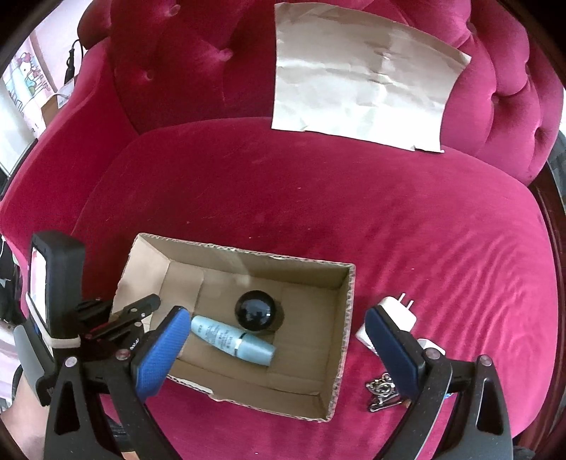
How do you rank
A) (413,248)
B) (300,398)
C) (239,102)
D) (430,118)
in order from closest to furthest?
(300,398), (413,248), (430,118), (239,102)

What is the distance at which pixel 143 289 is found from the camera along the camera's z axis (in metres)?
0.202

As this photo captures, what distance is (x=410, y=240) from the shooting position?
0.232 meters

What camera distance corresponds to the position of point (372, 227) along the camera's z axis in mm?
242

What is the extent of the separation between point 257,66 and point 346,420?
51.1 cm

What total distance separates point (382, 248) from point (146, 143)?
0.476 m

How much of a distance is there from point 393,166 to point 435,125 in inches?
5.94

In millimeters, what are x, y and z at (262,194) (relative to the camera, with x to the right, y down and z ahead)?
(-22, -66, 273)

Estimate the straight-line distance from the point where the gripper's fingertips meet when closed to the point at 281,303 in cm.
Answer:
8.9

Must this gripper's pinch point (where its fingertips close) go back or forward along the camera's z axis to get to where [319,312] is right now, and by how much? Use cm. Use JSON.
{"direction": "forward", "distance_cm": 7.9}

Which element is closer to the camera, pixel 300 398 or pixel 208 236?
pixel 300 398

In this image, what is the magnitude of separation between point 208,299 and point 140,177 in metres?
0.265

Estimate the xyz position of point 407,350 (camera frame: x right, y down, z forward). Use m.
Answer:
(0.051, 0.042, 0.068)

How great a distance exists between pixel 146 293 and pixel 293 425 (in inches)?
8.35

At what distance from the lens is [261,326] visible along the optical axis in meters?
0.173

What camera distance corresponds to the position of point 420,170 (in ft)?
0.890

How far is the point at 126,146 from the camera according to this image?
1.228 feet

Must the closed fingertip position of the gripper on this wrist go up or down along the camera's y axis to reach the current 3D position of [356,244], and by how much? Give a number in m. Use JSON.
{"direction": "up", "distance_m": 0.038}

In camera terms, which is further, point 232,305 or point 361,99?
point 361,99

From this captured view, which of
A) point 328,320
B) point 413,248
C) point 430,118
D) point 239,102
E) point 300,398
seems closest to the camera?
point 300,398

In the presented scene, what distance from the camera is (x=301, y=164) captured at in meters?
0.288

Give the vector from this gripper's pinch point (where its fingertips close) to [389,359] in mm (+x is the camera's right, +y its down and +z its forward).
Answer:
(47, 14, -51)

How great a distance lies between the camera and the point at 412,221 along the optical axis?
240 millimetres

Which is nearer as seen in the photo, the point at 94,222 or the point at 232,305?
the point at 232,305

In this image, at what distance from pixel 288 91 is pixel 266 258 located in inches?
11.28

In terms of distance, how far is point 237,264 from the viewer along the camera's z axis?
0.672ft

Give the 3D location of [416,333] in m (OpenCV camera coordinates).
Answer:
(0.149, 0.096, 0.191)
